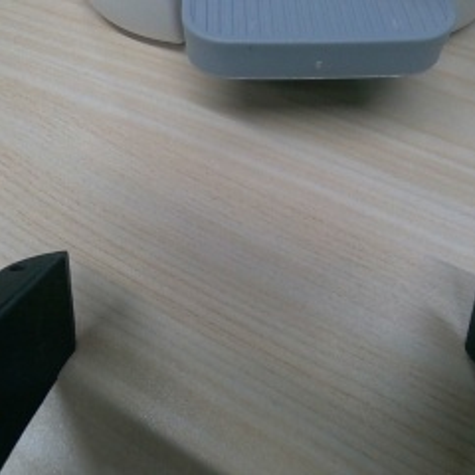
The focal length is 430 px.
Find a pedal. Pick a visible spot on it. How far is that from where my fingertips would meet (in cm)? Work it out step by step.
Where the fingertips would meet: at (260, 262), depth ≈ 11.2 cm
Pedal: at (317, 34), depth ≈ 10.0 cm
Ahead = object depth - fingertip depth = 10.0 - 11.2 = -1.2 cm
Right of the fingertips ≈ 1.2 cm
Down from the fingertips ≈ -5.4 cm
Total distance = √(ahead² + right² + down²) = √((-1.2)² + 1.2² + (-5.4)²) = 5.7 cm
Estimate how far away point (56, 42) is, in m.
0.147
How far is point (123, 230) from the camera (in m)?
0.114
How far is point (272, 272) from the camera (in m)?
0.108
